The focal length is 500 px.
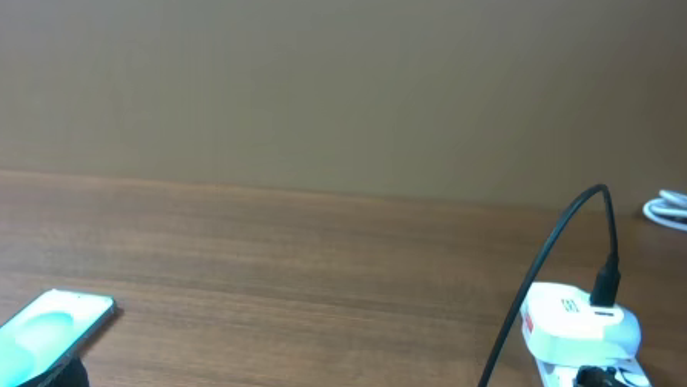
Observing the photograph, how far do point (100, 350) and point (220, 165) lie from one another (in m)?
0.329

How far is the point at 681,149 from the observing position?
1.945 feet

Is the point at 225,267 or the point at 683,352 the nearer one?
the point at 683,352

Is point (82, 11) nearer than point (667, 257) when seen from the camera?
No

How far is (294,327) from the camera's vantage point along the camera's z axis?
1.301 feet

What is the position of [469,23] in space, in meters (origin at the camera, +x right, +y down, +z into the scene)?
(0.137, -0.186, 0.554)

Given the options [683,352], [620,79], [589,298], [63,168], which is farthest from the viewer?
[63,168]

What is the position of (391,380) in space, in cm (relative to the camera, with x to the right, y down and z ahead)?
(3.3, 13.2, 34.9)

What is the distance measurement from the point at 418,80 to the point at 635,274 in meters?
0.305

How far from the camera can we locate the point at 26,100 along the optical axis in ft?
2.089

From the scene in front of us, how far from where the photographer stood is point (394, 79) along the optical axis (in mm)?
587

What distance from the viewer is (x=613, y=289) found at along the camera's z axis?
0.337 m

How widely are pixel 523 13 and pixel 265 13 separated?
28.3cm

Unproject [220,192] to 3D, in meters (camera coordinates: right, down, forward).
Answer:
(-0.159, -0.001, 0.638)

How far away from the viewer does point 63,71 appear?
0.617m

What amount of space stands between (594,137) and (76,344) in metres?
0.575

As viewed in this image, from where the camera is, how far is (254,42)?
58.3 cm

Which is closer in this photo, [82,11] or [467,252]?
[467,252]

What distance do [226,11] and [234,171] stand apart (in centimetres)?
19.7

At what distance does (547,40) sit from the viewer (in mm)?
555

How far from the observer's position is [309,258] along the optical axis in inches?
19.58

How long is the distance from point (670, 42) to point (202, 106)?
53.6 cm

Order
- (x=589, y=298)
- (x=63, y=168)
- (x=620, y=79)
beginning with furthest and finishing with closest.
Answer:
1. (x=63, y=168)
2. (x=620, y=79)
3. (x=589, y=298)
